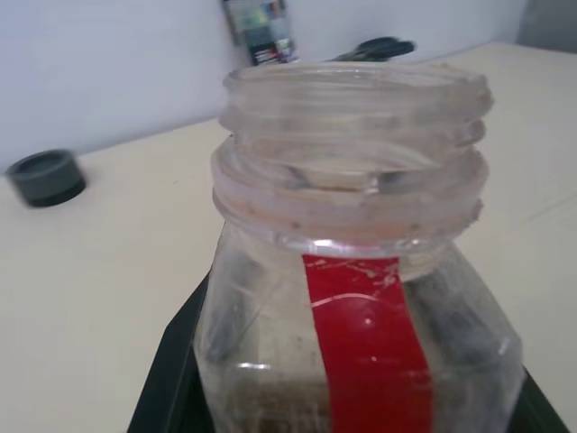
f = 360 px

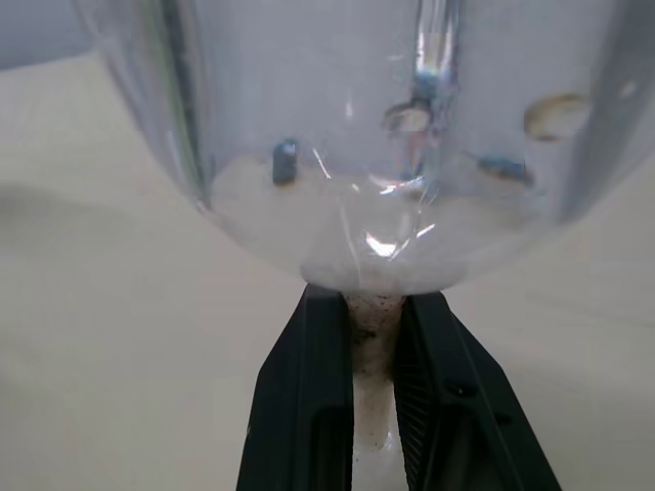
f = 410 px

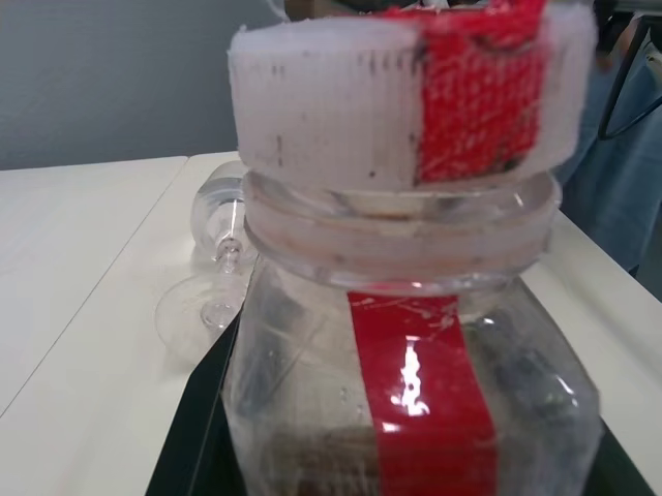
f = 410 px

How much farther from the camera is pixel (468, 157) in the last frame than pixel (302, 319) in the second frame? 3.6 cm.
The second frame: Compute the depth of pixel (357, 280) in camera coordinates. 7.7 cm.
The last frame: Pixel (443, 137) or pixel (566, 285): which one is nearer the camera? Pixel (443, 137).
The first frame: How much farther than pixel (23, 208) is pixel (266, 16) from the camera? 8.6 cm.
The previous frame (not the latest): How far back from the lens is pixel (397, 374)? 7.8 cm.
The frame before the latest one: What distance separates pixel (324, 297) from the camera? 7.6 cm.
